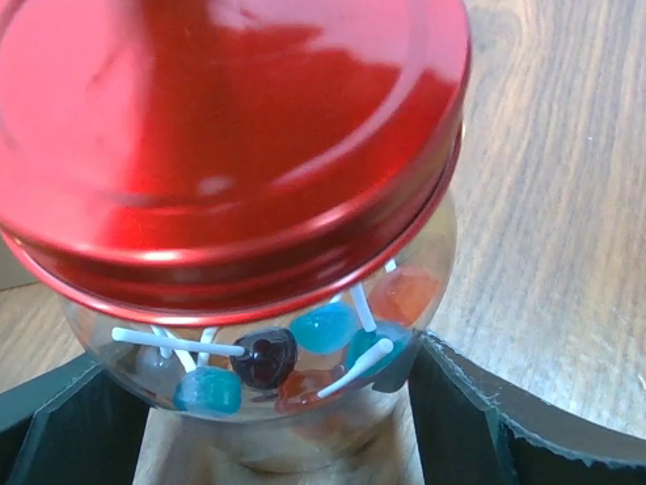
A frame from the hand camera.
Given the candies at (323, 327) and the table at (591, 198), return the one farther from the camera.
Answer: table
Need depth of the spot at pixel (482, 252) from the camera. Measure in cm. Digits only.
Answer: 19.2
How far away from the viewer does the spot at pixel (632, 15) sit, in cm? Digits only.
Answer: 25.7
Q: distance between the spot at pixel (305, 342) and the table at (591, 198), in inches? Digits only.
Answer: 6.8
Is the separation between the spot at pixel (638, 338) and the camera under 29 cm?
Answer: yes
